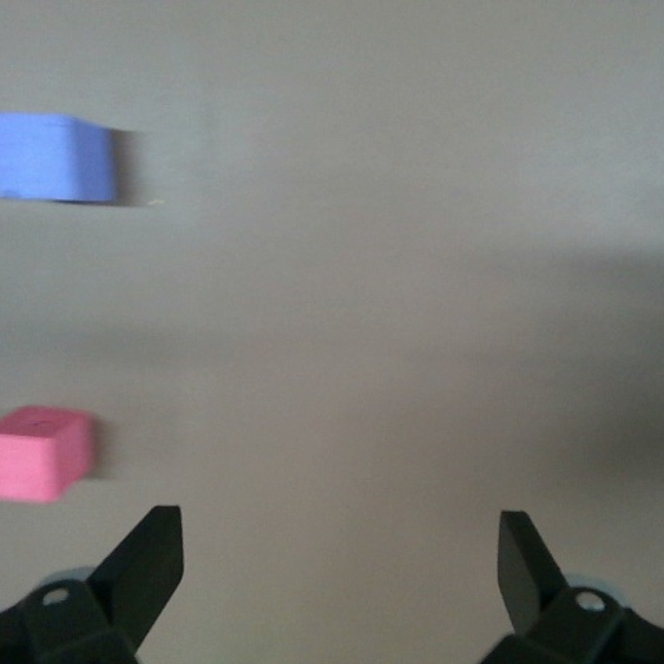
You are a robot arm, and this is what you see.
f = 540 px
Prompt: If we only count the gripper's forward direction, how far is the purple-blue cube located at 47,158 from the fingertips, in centimetres?
Response: 23.5 cm.

Prompt: The red-pink cube located at 32,453: nearer than 30 cm to the end effector's fingertips? Yes or no?
Response: No.

Prompt: Align with the purple-blue cube located at 47,158: left or right?
Response: Left.

Prompt: Looking at the wrist camera feed, what's the up/down separation between the purple-blue cube located at 47,158 and the gripper's pointing line, in centimetres?
Response: 17.2 cm up.

